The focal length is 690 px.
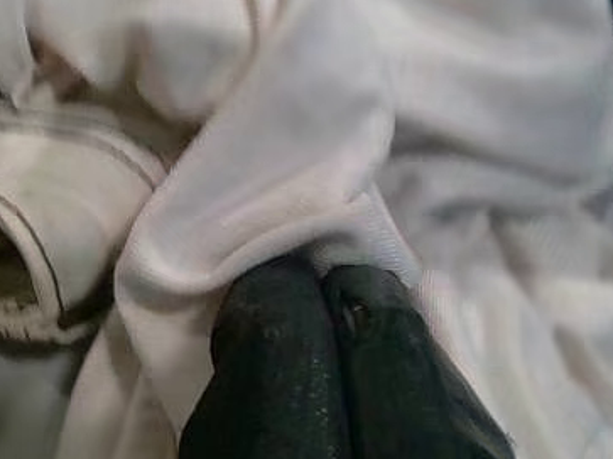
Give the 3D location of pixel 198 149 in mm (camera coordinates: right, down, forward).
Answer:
(-17, -12, 104)

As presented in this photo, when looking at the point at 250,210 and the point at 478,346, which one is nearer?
the point at 250,210

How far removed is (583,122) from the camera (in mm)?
152

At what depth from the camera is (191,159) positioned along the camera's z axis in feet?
0.341

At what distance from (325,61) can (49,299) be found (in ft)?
0.188

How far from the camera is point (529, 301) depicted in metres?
0.154

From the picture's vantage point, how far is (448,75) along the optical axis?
0.130 meters

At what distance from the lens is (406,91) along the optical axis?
0.125 m

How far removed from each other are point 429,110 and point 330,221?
1.56 inches

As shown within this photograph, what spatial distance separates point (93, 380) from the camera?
116 mm

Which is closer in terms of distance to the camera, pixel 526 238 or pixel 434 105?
pixel 434 105

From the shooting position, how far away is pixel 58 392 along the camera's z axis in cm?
13.0

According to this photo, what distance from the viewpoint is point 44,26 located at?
0.414 ft

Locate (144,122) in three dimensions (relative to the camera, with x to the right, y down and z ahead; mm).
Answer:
(-31, -20, 128)

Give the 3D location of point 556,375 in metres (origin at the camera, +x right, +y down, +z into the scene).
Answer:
(0.051, 0.030, 0.144)

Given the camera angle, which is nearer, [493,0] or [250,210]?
[250,210]

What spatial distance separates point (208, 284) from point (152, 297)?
1.2 centimetres

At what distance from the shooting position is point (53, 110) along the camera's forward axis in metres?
0.134

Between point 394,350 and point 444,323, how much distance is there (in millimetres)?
63

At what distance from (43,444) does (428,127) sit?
9.1 centimetres

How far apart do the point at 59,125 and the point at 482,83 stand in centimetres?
8.0
